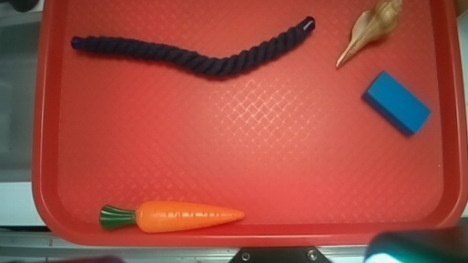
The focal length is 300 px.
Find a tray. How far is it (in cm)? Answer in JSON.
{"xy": [253, 130], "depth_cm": 29.0}
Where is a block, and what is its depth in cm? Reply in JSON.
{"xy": [396, 103], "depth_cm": 28.0}
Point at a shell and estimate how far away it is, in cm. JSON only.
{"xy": [371, 30], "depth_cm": 27.6}
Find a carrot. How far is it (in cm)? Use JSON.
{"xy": [173, 216], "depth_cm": 26.8}
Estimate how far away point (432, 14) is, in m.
0.30
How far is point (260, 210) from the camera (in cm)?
28.6
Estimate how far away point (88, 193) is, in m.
0.28
